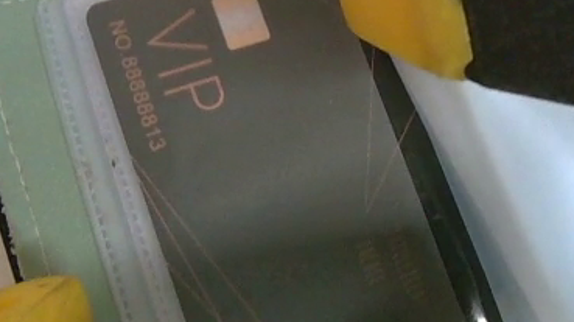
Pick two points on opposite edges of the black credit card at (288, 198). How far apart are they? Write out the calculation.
True span ≈ 5.3 cm
Opposite edges: (161, 241), (431, 151)
Apparent span = √((431 - 161)² + (241 - 151)²) = 285 px
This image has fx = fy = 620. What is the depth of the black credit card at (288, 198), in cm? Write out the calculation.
Distance = focal length × true span / apparent span = 620 × 5.3 / 285 = 11.5 cm
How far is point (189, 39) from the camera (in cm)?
11.5
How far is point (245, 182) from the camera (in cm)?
11.1
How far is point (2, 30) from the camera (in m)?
0.11
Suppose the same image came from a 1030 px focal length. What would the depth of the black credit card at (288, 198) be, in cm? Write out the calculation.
Distance = focal length × true span / apparent span = 1030 × 5.3 / 285 = 19.2 cm
